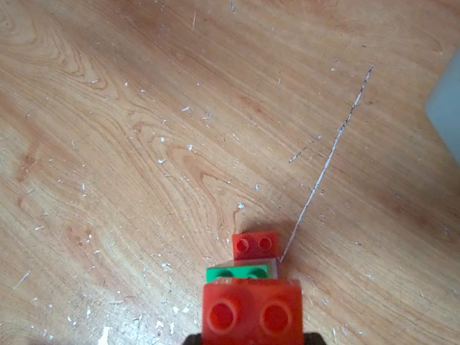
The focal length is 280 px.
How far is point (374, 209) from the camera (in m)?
0.208
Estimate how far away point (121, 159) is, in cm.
25.0
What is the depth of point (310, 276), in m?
0.208
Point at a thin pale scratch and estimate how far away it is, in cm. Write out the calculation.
Location: (361, 89)
Edge pixels: (280, 262), (372, 65)
Span in pixels = sqrt((372 - 280)^2 + (262 - 65)^2) = 217 px
Real span ≈ 16.2 cm
Depth = focal length * real span / span in pixels = 280 * 16.2 / 217 = 20.9 cm
